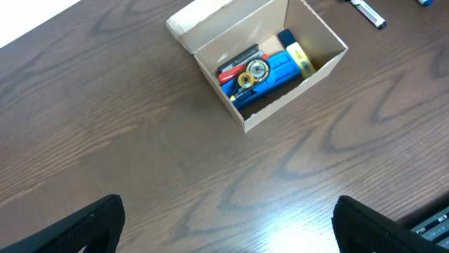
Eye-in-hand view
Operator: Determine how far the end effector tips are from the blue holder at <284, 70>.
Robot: 14.2 in.
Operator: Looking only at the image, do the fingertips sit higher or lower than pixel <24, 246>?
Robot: Higher.
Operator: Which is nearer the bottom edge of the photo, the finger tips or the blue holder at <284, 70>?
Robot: The finger tips.
